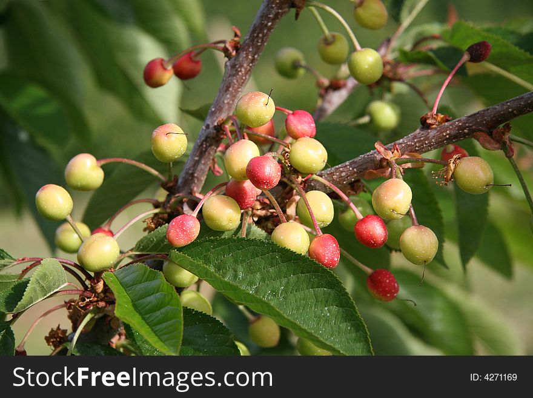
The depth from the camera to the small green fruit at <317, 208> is 12.4 in.
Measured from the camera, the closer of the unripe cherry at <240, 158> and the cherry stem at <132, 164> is the unripe cherry.
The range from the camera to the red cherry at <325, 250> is 12.0 in.
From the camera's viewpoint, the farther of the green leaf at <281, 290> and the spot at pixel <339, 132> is the spot at pixel <339, 132>.
